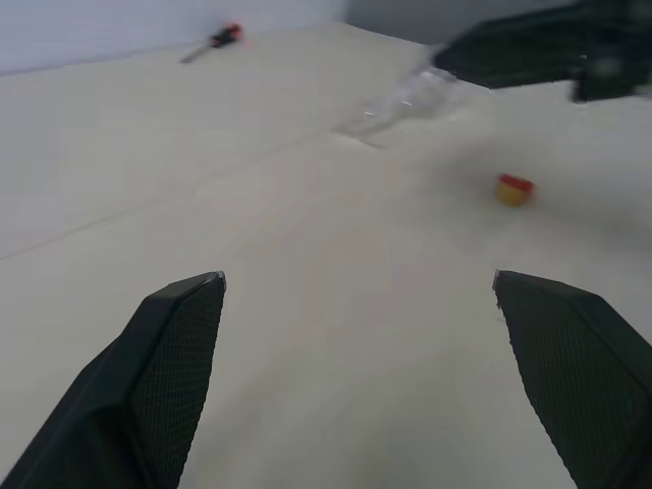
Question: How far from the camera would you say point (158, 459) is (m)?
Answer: 0.064 m

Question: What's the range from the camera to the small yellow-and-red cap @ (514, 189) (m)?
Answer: 0.311 m

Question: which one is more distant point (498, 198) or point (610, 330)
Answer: Point (498, 198)

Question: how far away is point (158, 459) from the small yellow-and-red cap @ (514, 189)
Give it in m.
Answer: 0.312 m

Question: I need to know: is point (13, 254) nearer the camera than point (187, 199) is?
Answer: Yes

